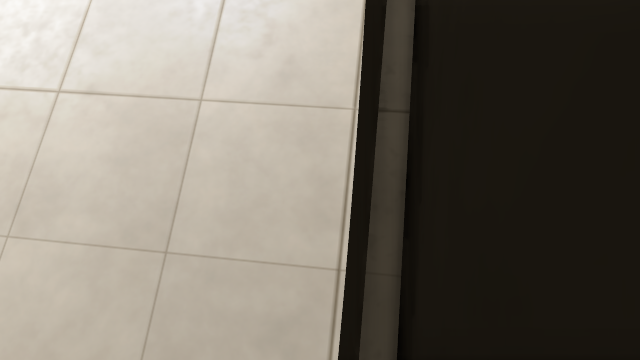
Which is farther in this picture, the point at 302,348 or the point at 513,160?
the point at 302,348

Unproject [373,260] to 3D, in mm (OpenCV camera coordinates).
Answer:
(123, 185, 1042)

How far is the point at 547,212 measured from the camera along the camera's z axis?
0.205 meters

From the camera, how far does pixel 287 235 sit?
42.51 inches

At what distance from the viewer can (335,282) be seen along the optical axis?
1.032 meters

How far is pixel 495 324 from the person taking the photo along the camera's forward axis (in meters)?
0.271

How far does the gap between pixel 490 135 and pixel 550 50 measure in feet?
0.349

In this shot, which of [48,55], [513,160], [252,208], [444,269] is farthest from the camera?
[48,55]

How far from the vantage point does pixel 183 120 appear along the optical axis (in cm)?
121.4

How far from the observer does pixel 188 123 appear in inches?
47.61

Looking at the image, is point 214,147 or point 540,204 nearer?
point 540,204

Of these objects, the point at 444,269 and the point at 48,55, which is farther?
the point at 48,55

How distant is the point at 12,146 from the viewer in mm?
1230

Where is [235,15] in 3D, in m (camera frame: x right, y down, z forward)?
(-0.247, -0.481, 1.323)

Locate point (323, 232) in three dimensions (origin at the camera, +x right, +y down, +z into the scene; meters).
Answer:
(0.008, 0.125, 1.075)

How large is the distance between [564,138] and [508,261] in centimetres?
9.0

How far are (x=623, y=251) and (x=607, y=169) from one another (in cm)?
2.9

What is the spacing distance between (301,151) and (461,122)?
2.442 ft

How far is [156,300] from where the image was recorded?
1.052m

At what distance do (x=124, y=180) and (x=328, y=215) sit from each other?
53.7 centimetres

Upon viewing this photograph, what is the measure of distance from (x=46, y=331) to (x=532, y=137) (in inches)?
45.84

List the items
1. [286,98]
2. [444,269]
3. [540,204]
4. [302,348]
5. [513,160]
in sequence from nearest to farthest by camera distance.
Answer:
[540,204], [513,160], [444,269], [302,348], [286,98]

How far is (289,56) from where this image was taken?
1.257 metres
